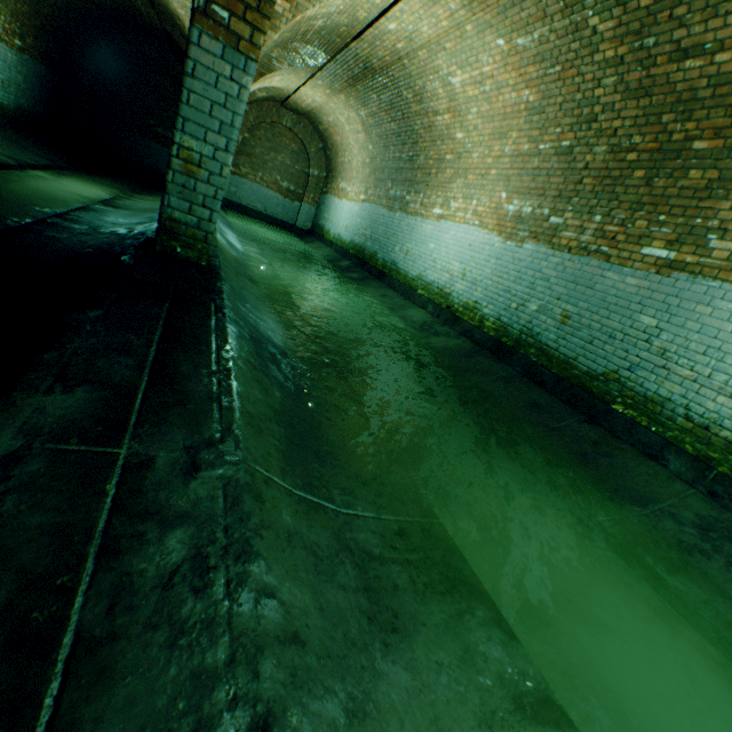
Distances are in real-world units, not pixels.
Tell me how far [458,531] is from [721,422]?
10.2 feet

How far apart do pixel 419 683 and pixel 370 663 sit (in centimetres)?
22

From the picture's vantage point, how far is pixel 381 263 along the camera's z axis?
10414 mm

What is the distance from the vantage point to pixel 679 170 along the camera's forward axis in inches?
162

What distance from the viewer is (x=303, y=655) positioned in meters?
0.99

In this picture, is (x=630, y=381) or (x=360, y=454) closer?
(x=360, y=454)

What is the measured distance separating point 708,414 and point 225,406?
449 centimetres

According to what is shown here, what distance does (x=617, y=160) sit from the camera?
4727 mm

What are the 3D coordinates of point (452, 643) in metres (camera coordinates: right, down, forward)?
(0.35, 1.12, 1.47)

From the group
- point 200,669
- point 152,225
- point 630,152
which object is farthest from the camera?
point 152,225

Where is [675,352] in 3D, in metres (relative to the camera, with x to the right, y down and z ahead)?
(3.35, -0.14, 3.96)

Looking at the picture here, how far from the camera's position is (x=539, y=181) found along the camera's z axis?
5.87 m

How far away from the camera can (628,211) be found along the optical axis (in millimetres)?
4609

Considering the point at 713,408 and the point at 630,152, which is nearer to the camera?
the point at 713,408

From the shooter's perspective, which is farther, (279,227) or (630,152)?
(279,227)

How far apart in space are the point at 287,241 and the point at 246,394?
13841 mm

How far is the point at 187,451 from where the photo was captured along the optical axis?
1.42m

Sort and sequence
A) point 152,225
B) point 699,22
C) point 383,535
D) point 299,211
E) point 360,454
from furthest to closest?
point 299,211 → point 152,225 → point 699,22 → point 360,454 → point 383,535

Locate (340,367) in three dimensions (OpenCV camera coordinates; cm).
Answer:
(-27, 2, 389)

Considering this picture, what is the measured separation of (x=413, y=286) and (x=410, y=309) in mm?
1025

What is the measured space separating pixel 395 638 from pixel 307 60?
476 inches

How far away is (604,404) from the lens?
14.4 ft

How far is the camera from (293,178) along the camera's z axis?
54.7 feet
